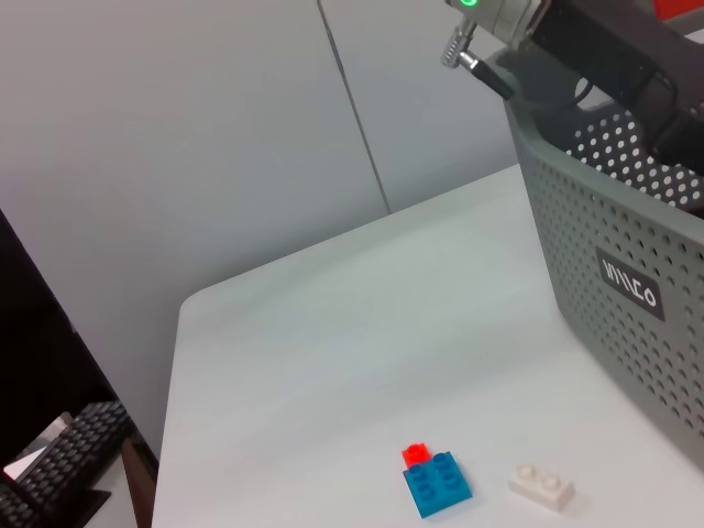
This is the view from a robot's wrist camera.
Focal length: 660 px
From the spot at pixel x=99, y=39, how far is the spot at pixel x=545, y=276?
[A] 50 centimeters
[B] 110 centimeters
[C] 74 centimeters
[A] 50 centimeters
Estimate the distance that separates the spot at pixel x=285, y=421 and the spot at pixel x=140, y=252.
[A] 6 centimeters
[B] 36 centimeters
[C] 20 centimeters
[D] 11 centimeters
[B] 36 centimeters
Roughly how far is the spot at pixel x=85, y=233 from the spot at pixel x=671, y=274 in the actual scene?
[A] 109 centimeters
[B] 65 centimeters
[B] 65 centimeters
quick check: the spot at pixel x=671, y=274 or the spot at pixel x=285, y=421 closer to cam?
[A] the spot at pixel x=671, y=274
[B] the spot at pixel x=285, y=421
[A] the spot at pixel x=671, y=274
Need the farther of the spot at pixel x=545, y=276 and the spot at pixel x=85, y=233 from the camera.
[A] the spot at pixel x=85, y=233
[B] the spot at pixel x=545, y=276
[A] the spot at pixel x=85, y=233
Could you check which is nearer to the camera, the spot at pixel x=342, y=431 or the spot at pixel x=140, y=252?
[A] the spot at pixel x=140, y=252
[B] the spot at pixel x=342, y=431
[B] the spot at pixel x=342, y=431
